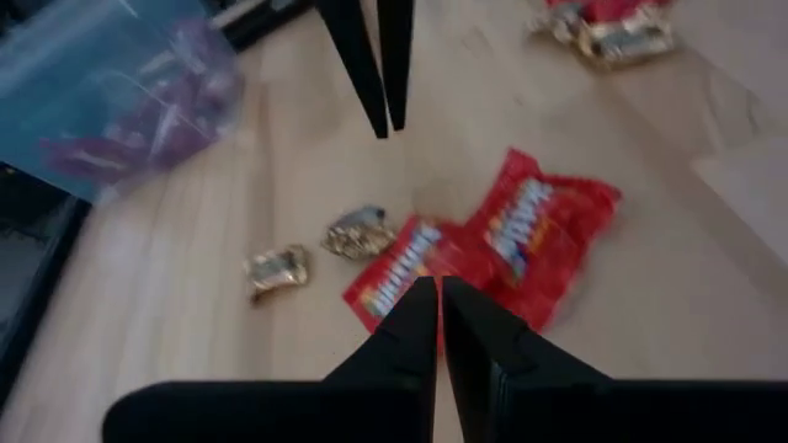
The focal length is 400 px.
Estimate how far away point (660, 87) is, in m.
0.226
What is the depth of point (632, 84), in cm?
23.6
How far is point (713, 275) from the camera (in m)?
0.166
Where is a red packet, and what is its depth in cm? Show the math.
Pixel: (543, 214)
Endpoints: (483, 204), (580, 262)
Apparent size = √((580 − 483)² + (262 − 204)²) = 113 px
Actual size ≈ 6.1 cm
Depth = focal length × actual size ÷ apparent size = 400 × 6.1 ÷ 113 = 21.6 cm
